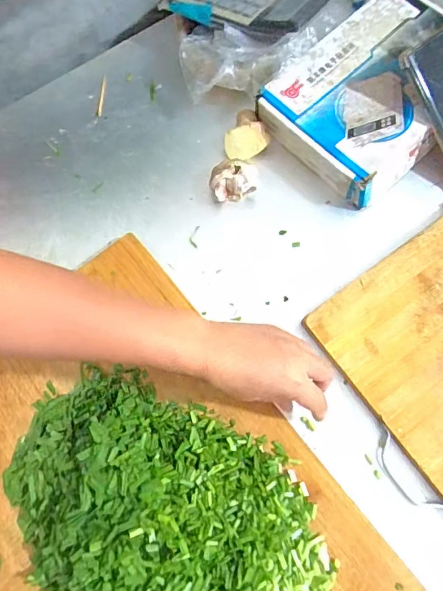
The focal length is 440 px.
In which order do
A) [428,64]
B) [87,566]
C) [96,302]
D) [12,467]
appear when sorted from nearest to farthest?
1. [96,302]
2. [87,566]
3. [12,467]
4. [428,64]

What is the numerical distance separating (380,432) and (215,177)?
0.318 meters

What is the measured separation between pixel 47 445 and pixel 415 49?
1.745 ft

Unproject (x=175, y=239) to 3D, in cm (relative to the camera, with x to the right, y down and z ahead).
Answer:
(-5.3, -6.4, 50.6)

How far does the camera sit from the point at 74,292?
323 millimetres

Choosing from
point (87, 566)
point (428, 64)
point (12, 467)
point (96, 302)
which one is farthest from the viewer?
point (428, 64)

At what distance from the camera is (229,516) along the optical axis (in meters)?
0.373

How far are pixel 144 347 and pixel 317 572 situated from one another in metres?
0.250

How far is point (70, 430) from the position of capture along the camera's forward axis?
16.24 inches

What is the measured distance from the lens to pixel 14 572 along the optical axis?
399mm

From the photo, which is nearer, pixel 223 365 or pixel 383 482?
pixel 223 365

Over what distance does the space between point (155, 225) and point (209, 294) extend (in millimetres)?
109

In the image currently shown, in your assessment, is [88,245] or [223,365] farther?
[88,245]

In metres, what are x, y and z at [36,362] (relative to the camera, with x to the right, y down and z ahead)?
(-0.191, 0.069, 0.456)

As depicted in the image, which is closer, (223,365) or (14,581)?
(223,365)

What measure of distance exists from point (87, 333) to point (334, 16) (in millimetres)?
484

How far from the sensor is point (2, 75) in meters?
0.540

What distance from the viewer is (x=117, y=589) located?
0.361 m

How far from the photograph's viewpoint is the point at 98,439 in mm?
388

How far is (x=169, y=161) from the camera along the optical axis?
0.537 metres

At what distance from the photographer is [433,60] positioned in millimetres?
465

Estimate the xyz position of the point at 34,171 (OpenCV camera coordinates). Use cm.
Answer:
(-22.8, -15.1, 53.5)

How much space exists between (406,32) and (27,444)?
606mm
